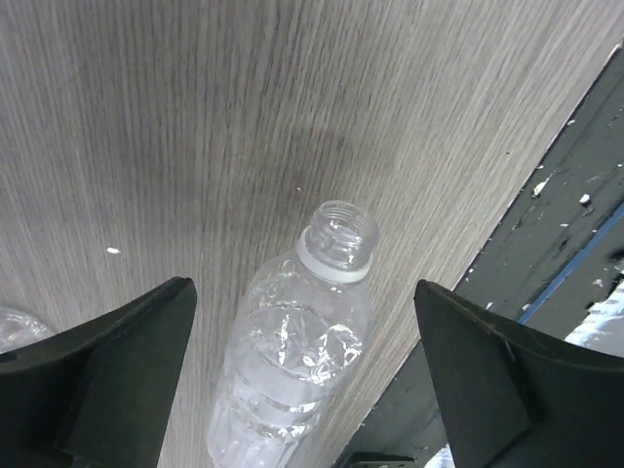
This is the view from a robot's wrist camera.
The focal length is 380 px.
Question: Can you tell how far the surface at x=375, y=381 is from the camera (cm)? Answer in JSON.
Answer: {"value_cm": 29.8}

Question: Looking at this photo, is the surface at x=132, y=14 farther from the camera than the surface at x=554, y=342? Answer in JSON.
Answer: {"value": true}

Question: Tell me how far it is between the surface at x=375, y=381 and the surface at x=593, y=299. (in cm) Answer in JSON.
Answer: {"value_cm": 16.0}

Question: What's the camera's distance to the surface at x=253, y=30 (cm)? Answer in JSON.
Answer: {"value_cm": 13.0}

